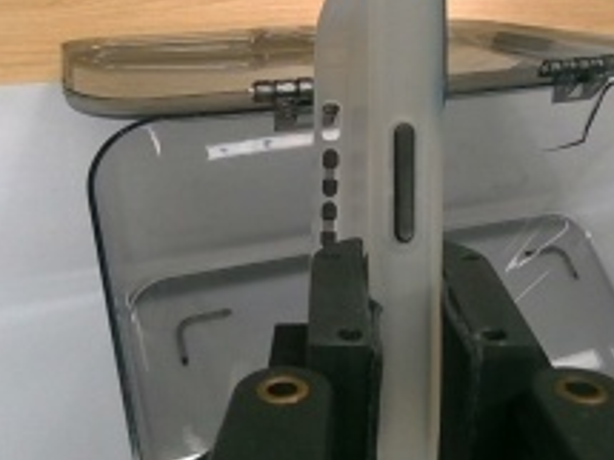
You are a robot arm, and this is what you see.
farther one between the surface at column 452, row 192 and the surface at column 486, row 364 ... The surface at column 452, row 192
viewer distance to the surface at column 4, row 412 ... 21.5 centimeters
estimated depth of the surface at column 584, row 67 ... 21.5 centimeters
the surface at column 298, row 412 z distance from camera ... 6.8 centimeters
